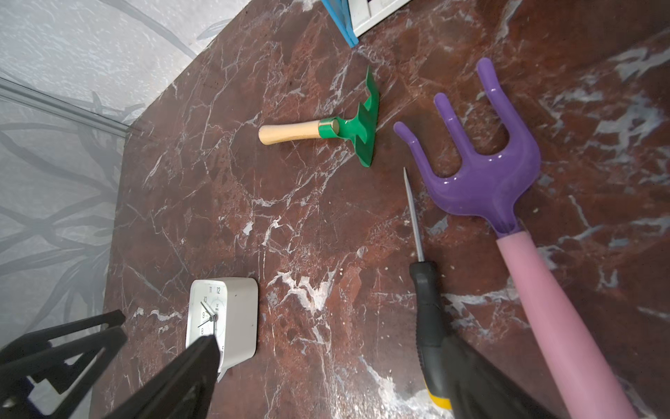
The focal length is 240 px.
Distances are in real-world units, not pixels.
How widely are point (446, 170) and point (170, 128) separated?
1.815 feet

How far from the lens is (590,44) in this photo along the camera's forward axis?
0.524 feet

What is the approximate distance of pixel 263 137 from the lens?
0.937 ft

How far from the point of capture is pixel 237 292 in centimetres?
25.6

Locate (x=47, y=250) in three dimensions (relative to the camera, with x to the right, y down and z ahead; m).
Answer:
(-0.692, 0.093, 0.545)

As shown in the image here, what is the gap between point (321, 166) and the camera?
263mm

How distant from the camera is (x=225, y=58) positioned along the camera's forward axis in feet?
1.365

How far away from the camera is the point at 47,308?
0.528 metres

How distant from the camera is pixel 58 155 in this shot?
0.587 metres

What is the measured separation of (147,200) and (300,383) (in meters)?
0.499

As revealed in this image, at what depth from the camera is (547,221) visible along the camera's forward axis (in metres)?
0.156

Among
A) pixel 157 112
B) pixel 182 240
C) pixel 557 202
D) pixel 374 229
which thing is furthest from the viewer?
pixel 157 112

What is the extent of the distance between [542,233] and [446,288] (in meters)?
0.069

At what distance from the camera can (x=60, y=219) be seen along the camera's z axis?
0.570 meters

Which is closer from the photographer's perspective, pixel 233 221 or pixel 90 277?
pixel 233 221

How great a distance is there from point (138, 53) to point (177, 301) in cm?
50.4

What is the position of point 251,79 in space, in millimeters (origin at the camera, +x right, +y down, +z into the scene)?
(-130, -187, 362)

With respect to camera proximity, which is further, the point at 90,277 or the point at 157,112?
the point at 90,277

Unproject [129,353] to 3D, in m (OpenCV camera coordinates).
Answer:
(-0.398, 0.260, 0.444)

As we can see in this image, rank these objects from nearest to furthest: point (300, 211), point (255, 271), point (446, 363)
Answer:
point (446, 363), point (300, 211), point (255, 271)

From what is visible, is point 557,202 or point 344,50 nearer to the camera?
point 557,202

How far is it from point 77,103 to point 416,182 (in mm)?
887

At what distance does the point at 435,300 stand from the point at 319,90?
0.239 meters
